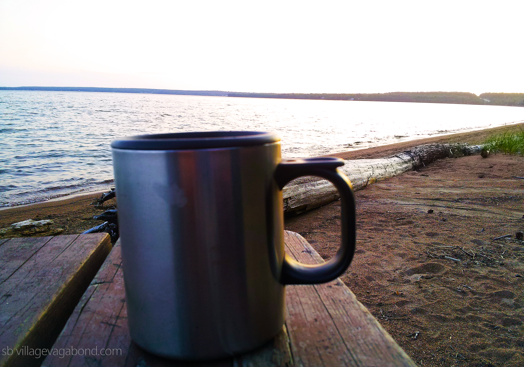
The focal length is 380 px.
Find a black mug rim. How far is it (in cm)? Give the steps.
Location: (194, 140)
Edge pixels: (111, 144), (279, 137)
Size in pixels = sqrt((279 - 111)^2 + (144 - 137)^2) = 168 px
Real size ≈ 8.2 cm
Distance from the camera = focal length * real size / size in pixels = 380 * 8.2 / 168 = 18.5 cm
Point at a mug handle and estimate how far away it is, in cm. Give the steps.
Location: (347, 220)
Edge pixels: (319, 158), (323, 282)
Size in pixels = sqrt((323 - 319)^2 + (282 - 158)^2) = 124 px
Real size ≈ 6.8 cm
Distance from the camera = focal length * real size / size in pixels = 380 * 6.8 / 124 = 20.8 cm
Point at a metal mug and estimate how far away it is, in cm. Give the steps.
Location: (214, 238)
Edge pixels: (193, 357), (233, 133)
Size in pixels = sqrt((233 - 193)^2 + (357 - 133)^2) = 228 px
Real size ≈ 11.4 cm
Distance from the camera = focal length * real size / size in pixels = 380 * 11.4 / 228 = 19.0 cm
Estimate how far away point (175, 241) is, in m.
0.181
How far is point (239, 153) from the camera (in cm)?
18.1
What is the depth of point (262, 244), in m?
0.195
